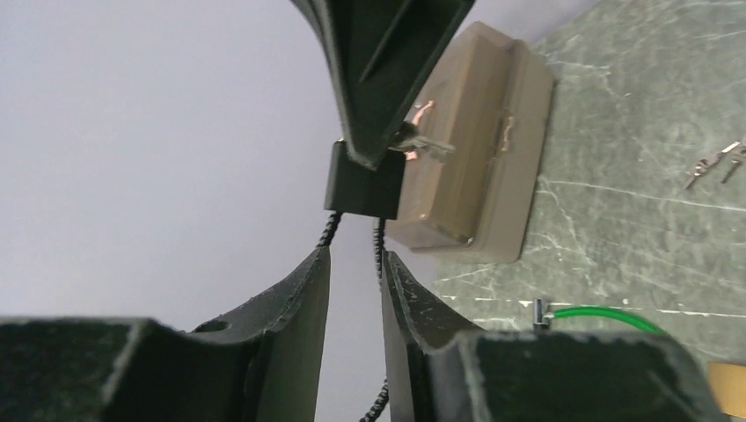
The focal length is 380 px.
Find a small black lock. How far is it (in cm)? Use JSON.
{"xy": [363, 189], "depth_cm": 16.8}
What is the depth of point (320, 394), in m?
0.747
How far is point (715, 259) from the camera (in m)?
0.409
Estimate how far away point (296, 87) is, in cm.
81.8
